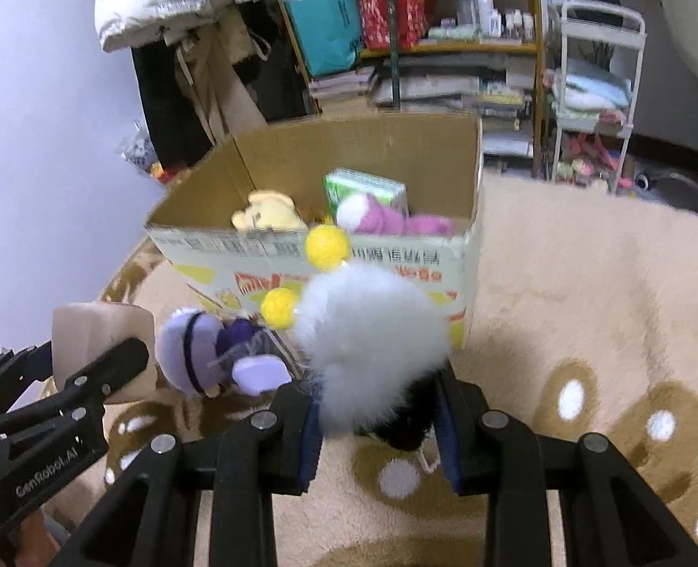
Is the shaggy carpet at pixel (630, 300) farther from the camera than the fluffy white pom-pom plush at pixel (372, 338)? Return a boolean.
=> True
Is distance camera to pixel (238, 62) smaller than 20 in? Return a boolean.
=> False
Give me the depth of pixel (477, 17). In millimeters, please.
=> 666 mm
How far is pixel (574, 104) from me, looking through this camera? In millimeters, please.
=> 561 mm
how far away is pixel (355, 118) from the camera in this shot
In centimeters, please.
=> 26.5 cm
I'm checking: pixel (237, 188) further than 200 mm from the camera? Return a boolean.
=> True
